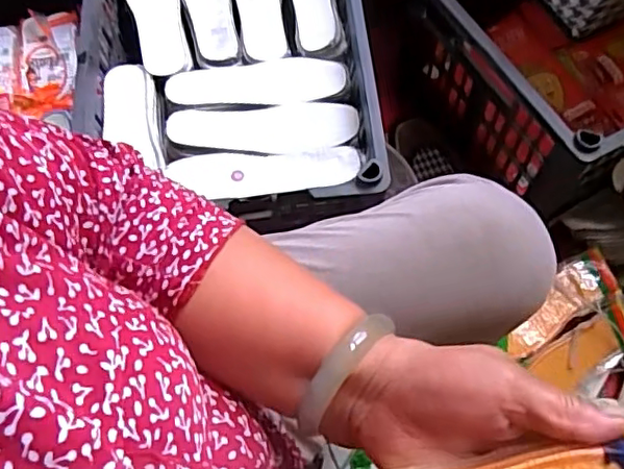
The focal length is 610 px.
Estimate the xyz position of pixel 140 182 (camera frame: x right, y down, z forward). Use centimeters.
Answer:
(-10.1, -3.0, 34.6)

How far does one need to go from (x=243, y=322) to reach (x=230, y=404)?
50 millimetres

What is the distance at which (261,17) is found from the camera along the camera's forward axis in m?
0.825

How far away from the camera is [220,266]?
32.6cm

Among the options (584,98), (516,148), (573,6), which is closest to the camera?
(573,6)

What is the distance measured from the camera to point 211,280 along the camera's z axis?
323 mm

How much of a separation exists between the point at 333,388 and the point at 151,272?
0.375 feet

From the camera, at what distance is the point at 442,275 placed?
0.430 m

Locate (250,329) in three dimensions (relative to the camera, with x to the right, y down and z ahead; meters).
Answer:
(-0.033, 0.050, 0.317)

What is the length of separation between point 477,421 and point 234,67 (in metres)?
0.612

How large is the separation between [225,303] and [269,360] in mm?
37

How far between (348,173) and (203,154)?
0.174 meters

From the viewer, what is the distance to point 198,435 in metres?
0.262

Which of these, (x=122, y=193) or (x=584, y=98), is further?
(x=584, y=98)

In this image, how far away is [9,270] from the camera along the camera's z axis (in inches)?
8.65

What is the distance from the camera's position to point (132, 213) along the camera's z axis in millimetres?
333

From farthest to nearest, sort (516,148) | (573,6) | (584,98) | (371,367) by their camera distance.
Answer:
1. (584,98)
2. (516,148)
3. (573,6)
4. (371,367)

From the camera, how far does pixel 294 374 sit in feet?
1.037

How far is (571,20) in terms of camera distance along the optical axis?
70.3 centimetres

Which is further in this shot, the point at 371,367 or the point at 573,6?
the point at 573,6

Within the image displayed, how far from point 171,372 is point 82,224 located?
0.092 meters

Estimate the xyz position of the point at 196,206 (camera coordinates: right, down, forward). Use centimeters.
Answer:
(-6.9, -1.6, 35.2)

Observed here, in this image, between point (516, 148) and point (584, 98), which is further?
point (584, 98)
